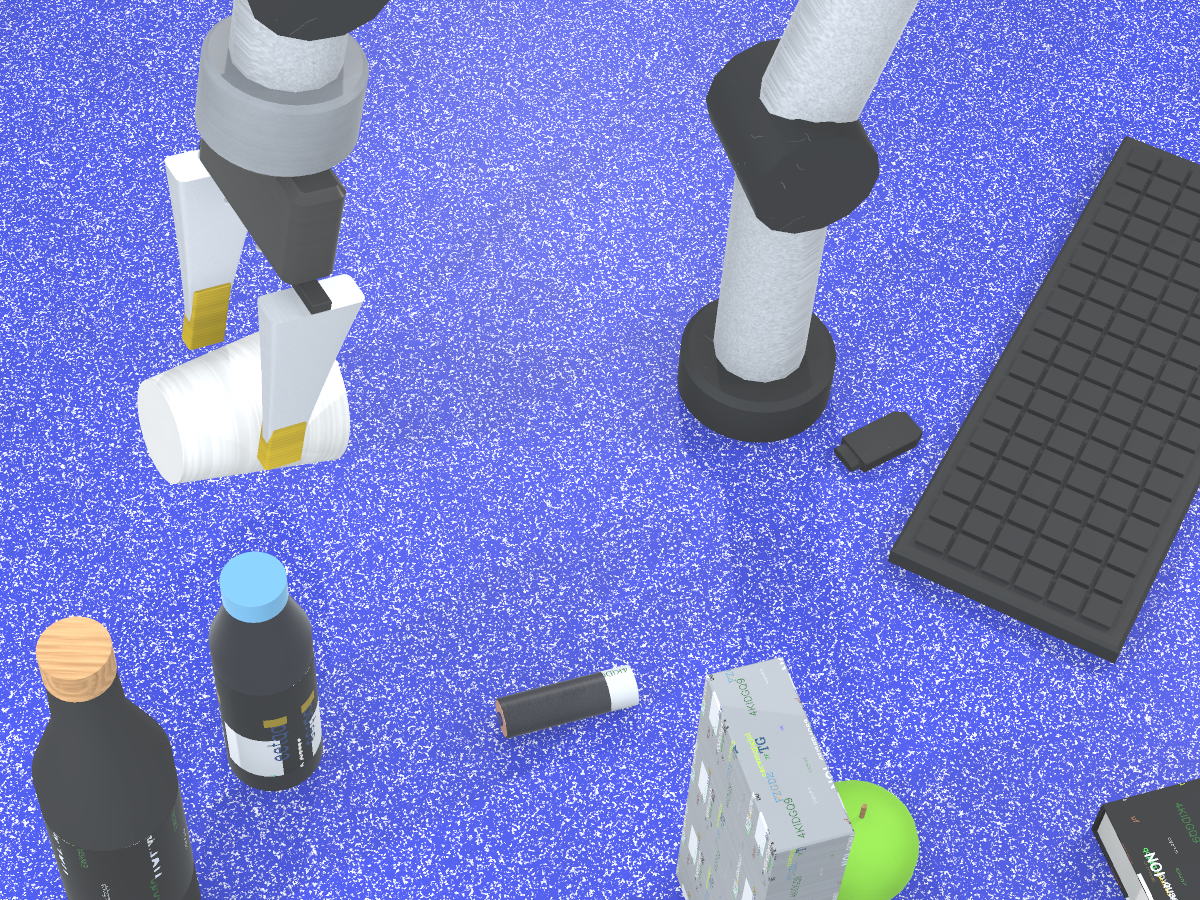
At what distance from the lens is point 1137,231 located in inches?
55.18

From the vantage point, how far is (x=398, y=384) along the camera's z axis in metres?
1.329

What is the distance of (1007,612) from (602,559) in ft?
0.708

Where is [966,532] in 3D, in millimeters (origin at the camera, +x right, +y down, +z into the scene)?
(196, 44, 1265)

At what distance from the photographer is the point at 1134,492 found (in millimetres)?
1285

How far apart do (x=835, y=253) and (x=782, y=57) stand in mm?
282

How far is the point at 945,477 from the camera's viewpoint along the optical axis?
1.289 m

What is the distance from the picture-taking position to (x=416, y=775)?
1.179 meters

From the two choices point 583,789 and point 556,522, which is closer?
point 583,789

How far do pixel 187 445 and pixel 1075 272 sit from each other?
1.751 ft

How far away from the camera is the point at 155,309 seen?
53.29 inches

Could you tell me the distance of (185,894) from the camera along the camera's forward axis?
1.093 meters

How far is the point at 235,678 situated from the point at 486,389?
0.971 feet

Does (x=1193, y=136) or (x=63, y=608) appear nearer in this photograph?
(x=63, y=608)

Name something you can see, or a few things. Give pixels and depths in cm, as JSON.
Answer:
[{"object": "cup", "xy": [225, 416], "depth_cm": 117.9}, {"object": "plug", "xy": [878, 442], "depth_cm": 130.8}]

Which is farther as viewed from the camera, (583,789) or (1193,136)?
(1193,136)

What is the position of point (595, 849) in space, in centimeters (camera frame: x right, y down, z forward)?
(-0.2, 19.6, 115.9)

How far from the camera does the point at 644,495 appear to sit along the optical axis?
1.290m
